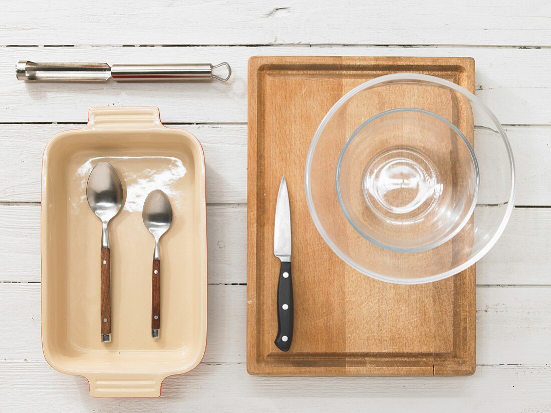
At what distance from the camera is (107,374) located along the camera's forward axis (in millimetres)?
567

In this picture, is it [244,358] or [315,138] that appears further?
[244,358]

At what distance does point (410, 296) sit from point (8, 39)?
0.70 m

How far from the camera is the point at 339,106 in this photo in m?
0.53

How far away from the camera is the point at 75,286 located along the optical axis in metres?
0.60

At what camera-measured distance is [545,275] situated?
62cm

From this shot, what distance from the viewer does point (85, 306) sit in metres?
0.60

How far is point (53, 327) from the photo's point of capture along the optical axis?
57 cm

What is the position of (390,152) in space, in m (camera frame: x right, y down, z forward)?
(0.15, -0.07, 0.53)

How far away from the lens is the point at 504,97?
2.06 ft

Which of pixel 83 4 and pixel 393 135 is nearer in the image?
pixel 393 135

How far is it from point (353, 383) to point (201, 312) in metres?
0.25

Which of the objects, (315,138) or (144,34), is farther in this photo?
(144,34)

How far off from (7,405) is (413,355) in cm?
60

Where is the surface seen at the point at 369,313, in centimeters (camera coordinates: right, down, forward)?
(13, 15, 59)

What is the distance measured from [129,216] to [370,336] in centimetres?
39

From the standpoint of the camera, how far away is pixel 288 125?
23.4 inches

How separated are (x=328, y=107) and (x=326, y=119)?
82mm

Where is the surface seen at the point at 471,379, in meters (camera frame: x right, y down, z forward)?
(0.29, 0.26, 0.62)

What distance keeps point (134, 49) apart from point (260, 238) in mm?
337

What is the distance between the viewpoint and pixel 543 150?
63 cm
